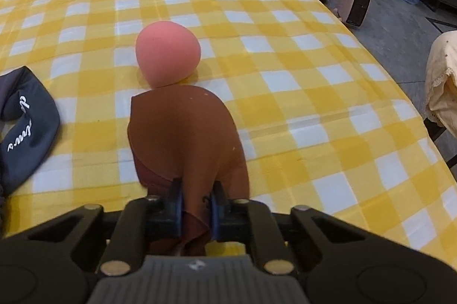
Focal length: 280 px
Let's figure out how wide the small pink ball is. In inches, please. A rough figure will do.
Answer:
around 2 inches
